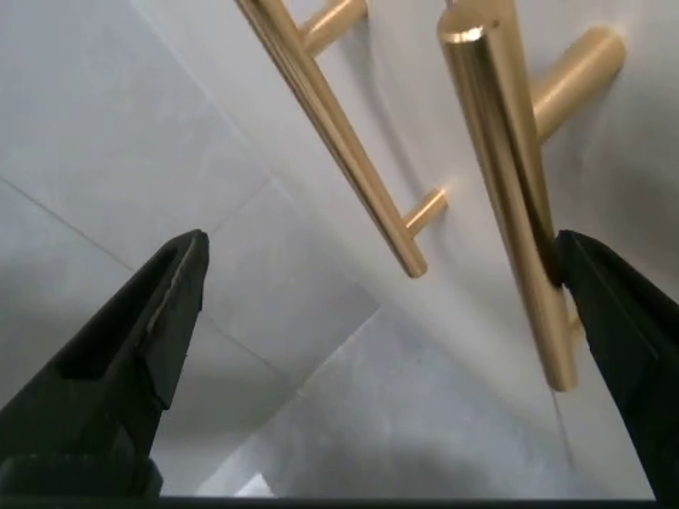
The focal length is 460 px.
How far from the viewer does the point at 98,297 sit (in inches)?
21.80

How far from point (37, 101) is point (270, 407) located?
2.481ft

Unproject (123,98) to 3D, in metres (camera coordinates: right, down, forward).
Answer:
(-0.212, -0.154, 0.460)

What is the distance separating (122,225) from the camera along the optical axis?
52.1 centimetres

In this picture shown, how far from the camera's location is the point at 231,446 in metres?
1.006

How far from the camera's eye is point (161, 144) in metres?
0.500

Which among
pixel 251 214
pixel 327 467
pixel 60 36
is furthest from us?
pixel 327 467

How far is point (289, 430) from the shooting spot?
3.253ft

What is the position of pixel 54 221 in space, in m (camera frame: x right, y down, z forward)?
(-0.293, -0.034, 0.483)

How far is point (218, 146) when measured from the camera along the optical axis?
0.534 m

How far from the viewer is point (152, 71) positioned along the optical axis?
46.1 centimetres

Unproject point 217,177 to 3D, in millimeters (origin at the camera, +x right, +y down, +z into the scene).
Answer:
(-144, -90, 551)

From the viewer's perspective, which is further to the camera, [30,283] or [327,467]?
[327,467]

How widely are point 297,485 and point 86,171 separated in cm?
75.1

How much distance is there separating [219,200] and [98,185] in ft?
0.434

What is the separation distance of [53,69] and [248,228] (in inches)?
10.59

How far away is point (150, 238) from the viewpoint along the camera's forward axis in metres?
0.548

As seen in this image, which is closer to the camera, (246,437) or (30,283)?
(30,283)

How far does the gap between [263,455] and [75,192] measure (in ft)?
2.384

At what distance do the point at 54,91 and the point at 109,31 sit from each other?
7.4 centimetres

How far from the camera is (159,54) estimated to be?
17.98 inches

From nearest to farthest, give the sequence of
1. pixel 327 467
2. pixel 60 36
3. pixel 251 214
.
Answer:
pixel 60 36 → pixel 251 214 → pixel 327 467

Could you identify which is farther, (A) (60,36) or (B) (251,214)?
(B) (251,214)
